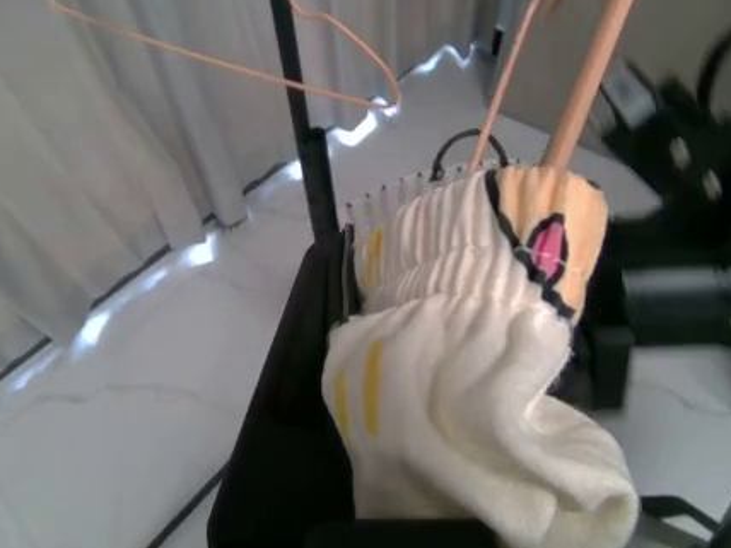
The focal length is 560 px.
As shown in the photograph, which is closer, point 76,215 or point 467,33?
point 76,215

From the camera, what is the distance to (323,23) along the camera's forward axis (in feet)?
4.863

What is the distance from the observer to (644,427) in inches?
49.68

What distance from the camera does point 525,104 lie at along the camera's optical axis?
184.2cm

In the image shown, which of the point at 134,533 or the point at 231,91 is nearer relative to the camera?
the point at 134,533

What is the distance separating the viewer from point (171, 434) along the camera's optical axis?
1271 millimetres

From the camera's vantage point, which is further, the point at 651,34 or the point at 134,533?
the point at 651,34

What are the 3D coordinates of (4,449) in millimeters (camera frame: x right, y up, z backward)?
(-855, -417, -1255)

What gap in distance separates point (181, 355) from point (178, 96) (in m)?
0.635

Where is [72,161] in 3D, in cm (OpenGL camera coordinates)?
(-68.6, 26.3, -125.3)

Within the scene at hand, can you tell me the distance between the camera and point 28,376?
1.359m

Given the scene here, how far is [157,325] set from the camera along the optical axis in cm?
144.0

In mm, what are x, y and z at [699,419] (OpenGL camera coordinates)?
(723, -317, -1271)

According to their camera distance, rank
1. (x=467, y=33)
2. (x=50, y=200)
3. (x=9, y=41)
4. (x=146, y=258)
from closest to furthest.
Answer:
1. (x=9, y=41)
2. (x=50, y=200)
3. (x=146, y=258)
4. (x=467, y=33)

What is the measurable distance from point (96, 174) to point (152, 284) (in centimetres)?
34.2

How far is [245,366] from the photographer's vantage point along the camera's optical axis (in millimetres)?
1364

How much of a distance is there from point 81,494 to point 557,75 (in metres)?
1.706

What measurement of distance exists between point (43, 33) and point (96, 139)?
26.6 cm

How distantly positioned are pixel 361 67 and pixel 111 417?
1.191 metres

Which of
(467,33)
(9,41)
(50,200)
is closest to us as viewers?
(9,41)

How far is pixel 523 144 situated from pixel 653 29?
1.521 feet

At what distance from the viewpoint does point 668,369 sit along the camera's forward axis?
4.394 ft

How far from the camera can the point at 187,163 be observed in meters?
1.427
